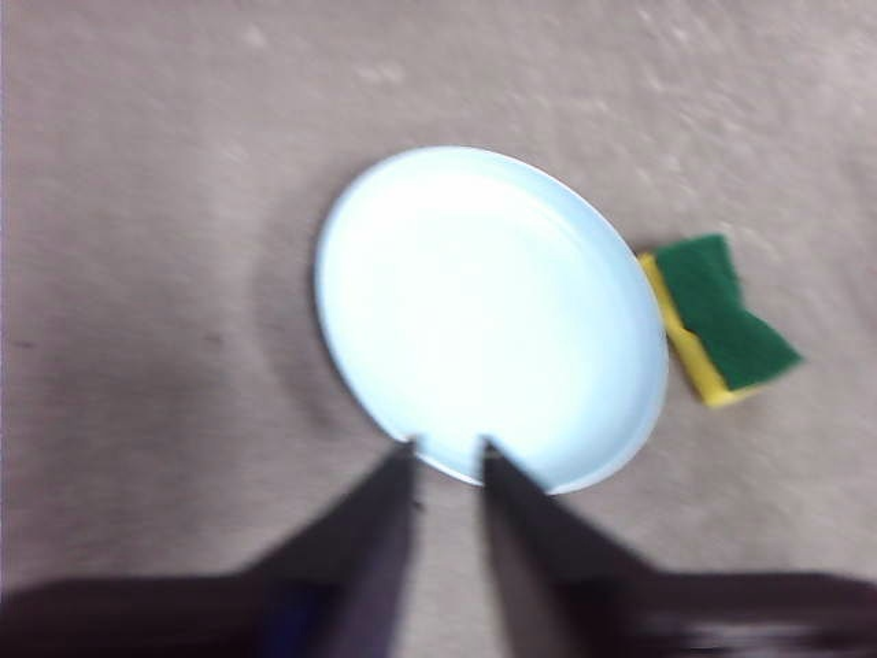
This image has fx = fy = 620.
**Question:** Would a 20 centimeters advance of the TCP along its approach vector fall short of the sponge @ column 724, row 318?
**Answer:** yes

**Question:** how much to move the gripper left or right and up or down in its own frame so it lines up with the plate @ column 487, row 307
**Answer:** The sideways and vertical offset from the gripper's axis to the plate @ column 487, row 307 is 2.1 centimeters to the right and 4.0 centimeters down.

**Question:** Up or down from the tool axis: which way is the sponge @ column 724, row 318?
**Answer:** To aim directly at the sponge @ column 724, row 318, the end effector must shift, in its own frame, down.

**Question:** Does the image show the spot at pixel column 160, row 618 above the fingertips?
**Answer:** No.

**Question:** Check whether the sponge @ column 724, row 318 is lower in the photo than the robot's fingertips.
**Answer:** No.

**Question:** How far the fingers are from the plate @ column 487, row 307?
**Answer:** Measured at the fingertips, my distance to the plate @ column 487, row 307 is 23.2 centimeters.

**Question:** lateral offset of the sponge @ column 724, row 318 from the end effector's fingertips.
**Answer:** Seen from the wrist camera, the sponge @ column 724, row 318 is offset from the fingertips by 16.7 centimeters to the right.

